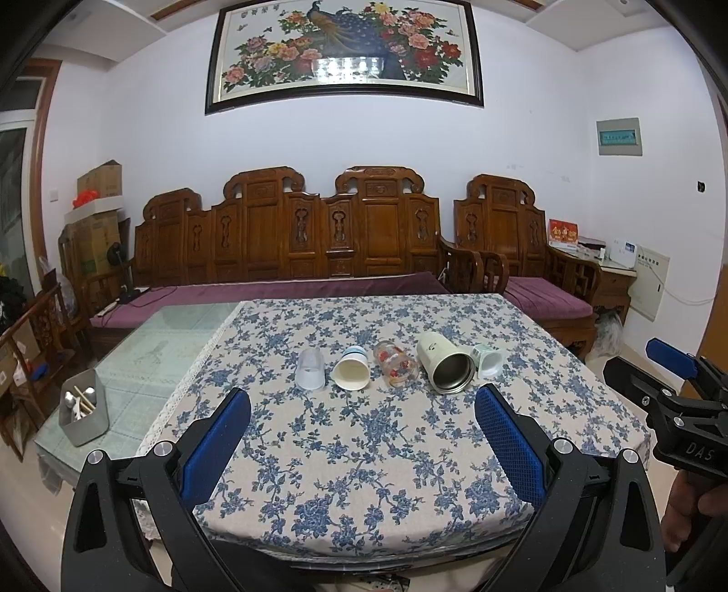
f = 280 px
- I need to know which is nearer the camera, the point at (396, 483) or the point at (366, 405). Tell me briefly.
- The closer one is the point at (396, 483).
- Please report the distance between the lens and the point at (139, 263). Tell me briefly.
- Looks like 1539 mm.
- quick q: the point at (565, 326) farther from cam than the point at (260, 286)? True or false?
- False
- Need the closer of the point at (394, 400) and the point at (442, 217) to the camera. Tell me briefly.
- Closer: the point at (394, 400)
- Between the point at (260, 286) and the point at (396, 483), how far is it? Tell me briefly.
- The distance is about 1365 mm.
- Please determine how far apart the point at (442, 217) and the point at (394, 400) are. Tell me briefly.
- Roughly 1427 mm.
